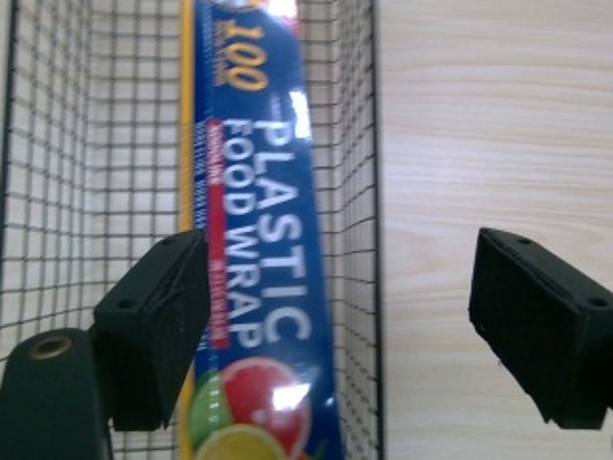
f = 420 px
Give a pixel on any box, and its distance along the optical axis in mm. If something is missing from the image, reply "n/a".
<265, 238>, 154 millimetres
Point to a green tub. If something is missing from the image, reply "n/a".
n/a
